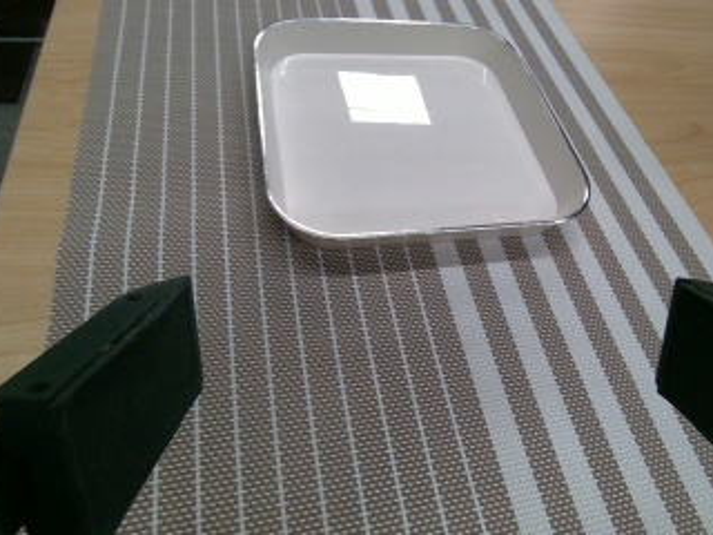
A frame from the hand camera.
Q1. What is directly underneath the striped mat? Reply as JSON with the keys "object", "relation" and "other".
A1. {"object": "wooden surface", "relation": "under", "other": "striped mat"}

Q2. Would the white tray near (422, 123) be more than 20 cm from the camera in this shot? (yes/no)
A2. Yes.

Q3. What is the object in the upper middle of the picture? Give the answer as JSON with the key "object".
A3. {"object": "tray"}

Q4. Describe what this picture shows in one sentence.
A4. An empty white tray with a shiny rim sits on a grey and white striped mat on a wooden surface, with dark gripper fingers visible at the left and right edges.

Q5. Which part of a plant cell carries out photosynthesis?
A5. The chloroplast

